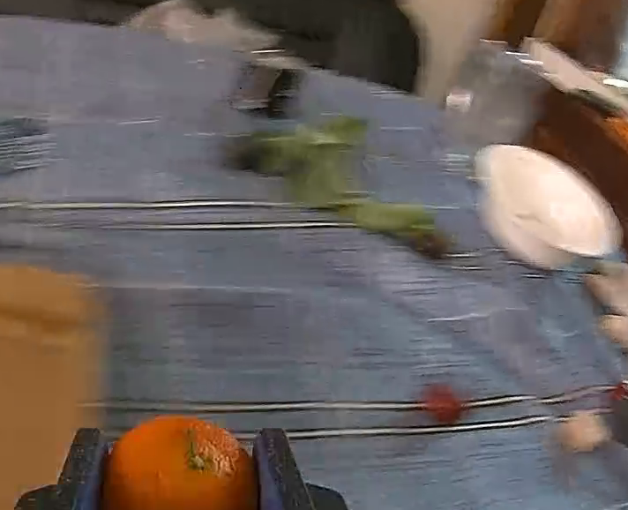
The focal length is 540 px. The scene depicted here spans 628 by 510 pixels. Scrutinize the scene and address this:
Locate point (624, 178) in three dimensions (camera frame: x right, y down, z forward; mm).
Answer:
(572, -145, 864)

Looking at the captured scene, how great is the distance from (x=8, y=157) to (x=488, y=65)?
0.480 metres

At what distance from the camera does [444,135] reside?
63.0 cm

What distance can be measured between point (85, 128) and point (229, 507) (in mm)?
362

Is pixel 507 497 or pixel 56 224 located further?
pixel 56 224

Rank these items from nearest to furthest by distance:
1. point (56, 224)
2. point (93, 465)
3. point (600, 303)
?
point (93, 465) < point (56, 224) < point (600, 303)

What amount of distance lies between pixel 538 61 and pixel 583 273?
77.8 cm

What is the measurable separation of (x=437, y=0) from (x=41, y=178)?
153.1 centimetres

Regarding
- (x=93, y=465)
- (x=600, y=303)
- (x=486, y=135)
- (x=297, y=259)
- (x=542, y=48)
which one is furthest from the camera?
(x=542, y=48)

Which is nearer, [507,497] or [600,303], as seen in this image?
[507,497]

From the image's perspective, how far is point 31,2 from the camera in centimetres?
103.5

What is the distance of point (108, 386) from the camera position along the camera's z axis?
0.225m

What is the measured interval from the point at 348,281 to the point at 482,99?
0.335 metres

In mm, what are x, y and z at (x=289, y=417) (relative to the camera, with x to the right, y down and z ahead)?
(-10, 77, 251)

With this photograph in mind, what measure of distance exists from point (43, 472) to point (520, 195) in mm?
491

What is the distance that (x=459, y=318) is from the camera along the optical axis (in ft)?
1.176

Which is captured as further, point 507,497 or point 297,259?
point 297,259

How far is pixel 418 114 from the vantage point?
2.170 ft

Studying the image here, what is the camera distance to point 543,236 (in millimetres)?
436

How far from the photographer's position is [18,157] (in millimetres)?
329

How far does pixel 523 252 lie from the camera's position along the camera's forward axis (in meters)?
0.468

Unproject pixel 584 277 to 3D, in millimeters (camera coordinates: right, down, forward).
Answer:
(278, 16, 504)

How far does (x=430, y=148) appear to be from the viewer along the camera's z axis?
59.3 cm
